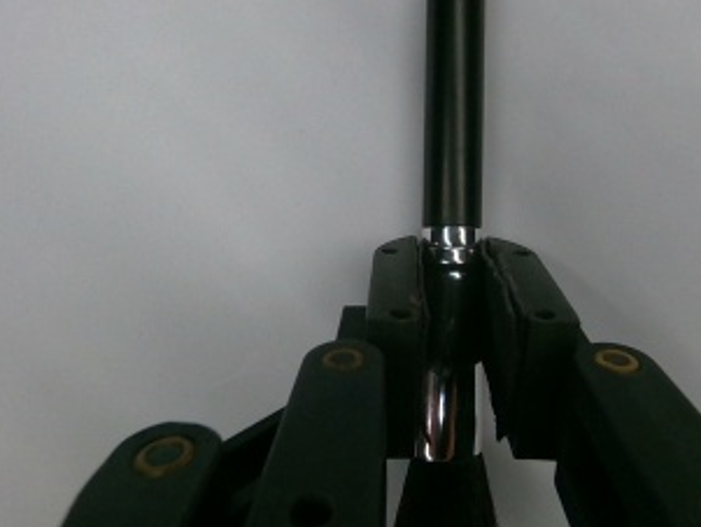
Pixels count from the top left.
[request] In terms of depth, which comes first from the camera: the pen seen at column 455, row 110 or the point at column 373, row 52?
A: the pen seen at column 455, row 110
B: the point at column 373, row 52
[reply] A
[request] I'd like the distance from the camera to the point at column 75, row 287.
A: 11.9 centimetres
B: 100.9 centimetres
C: 49.5 centimetres
D: 24.3 centimetres
[reply] A
[request] How far into the scene is the point at column 159, row 201, counting from the camera?
A: 1.5 centimetres
B: 11.6 centimetres
C: 5.8 centimetres
D: 2.9 centimetres
[reply] B
[request] What depth would a depth sensor at the camera report for the point at column 273, row 304?
A: 2.5 centimetres
B: 11.4 centimetres
C: 24.5 centimetres
D: 5.3 centimetres
[reply] B
[request] What's the z-distance of the point at column 29, row 488 from the camera?
A: 37.8 centimetres
B: 12.3 centimetres
C: 66.2 centimetres
D: 21.6 centimetres
[reply] B
[request] Distance of the point at column 252, row 236 from the lens?
A: 4.5 centimetres
B: 7.2 centimetres
C: 11.4 centimetres
[reply] C
